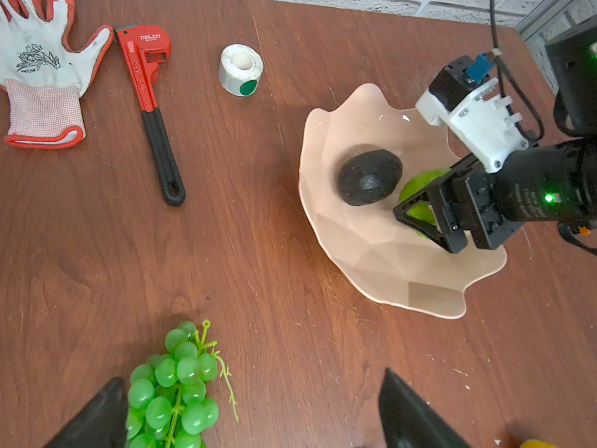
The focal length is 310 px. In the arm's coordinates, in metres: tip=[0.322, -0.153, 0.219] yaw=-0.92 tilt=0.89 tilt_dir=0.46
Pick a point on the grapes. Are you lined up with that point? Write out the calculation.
Grapes: at (173, 402)
Spot straight below the gripper: (205, 367)
Error right in the image ≈ -0.023 m
Error up in the image ≈ -0.022 m
Image right, in the arm's axes = (cos(yaw), sin(yaw)) = (cos(-0.92), sin(-0.92)) = (0.606, -0.796)
Image up, in the arm's axes = (-sin(yaw), cos(yaw)) = (0.796, 0.606)
Move = error right × image right + error up × image up = -0.023 × (0.606, -0.796) + (-0.022) × (0.796, 0.606) = (-0.031, 0.005) m
New position = tip + move = (0.322, -0.153) + (-0.031, 0.005) = (0.291, -0.148) m
Length of the move = √((-0.031)² + 0.005²) = 0.031 m
Lined up (within 0.02 m)? 0.031 ≥ 0.02, so no
